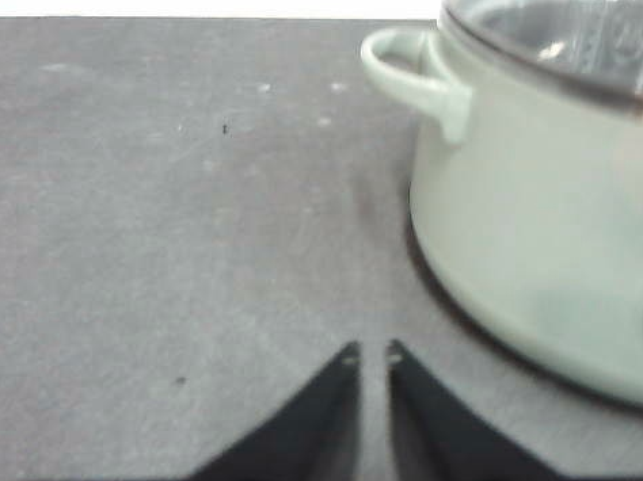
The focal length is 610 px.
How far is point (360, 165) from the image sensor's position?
1.429ft

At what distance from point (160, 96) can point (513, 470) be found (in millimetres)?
504

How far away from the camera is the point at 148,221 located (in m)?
0.382

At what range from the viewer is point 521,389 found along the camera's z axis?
274mm

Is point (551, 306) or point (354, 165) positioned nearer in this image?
point (551, 306)

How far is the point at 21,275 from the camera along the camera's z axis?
0.341 m

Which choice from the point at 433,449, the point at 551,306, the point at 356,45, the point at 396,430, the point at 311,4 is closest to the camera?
the point at 433,449

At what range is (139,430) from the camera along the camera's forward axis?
0.856ft

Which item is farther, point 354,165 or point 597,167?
point 354,165

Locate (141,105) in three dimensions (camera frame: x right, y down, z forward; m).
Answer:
(-0.146, -0.111, 0.519)

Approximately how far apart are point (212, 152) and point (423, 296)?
0.207 meters

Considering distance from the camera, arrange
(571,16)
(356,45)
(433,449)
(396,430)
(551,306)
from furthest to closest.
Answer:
(356,45)
(571,16)
(551,306)
(396,430)
(433,449)

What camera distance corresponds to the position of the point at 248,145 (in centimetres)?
46.1

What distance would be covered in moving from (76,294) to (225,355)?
3.61 inches

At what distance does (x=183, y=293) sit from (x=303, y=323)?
0.218 feet

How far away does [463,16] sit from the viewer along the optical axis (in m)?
0.247

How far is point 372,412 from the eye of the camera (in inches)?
10.45

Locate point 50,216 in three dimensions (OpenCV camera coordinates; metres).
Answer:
(-0.161, -0.015, 0.386)

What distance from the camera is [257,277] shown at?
1.111ft

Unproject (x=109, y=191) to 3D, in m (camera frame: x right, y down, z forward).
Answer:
(-0.135, -0.031, 0.409)

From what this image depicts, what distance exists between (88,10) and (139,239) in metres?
0.466

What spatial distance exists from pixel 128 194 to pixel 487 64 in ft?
0.851

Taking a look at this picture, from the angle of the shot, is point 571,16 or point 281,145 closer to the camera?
point 571,16
